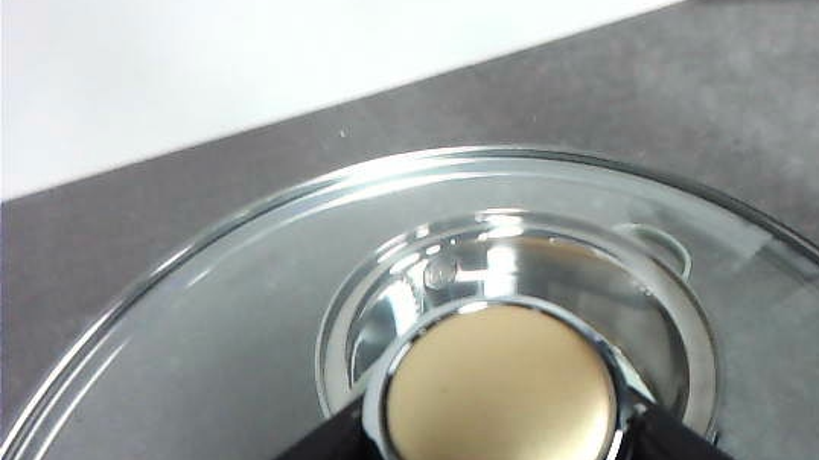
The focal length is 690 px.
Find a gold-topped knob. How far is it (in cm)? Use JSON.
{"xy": [498, 399], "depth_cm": 10.4}
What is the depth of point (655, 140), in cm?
78.3
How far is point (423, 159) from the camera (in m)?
0.213
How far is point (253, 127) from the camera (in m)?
0.775
